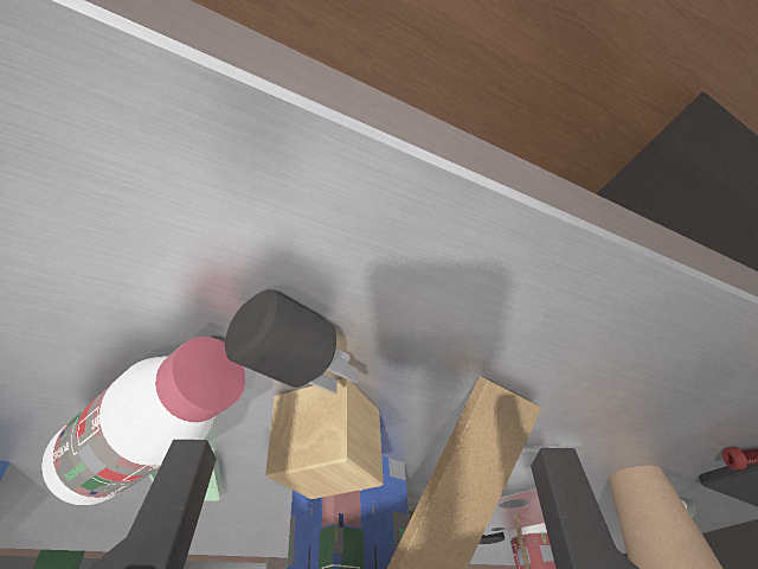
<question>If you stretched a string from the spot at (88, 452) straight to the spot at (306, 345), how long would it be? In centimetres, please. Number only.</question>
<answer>10.7</answer>
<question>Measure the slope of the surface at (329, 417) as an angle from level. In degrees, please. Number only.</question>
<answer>90</answer>
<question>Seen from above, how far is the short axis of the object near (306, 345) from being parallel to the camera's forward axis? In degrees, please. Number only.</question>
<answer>48</answer>
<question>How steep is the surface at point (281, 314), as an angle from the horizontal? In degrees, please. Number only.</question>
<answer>83</answer>
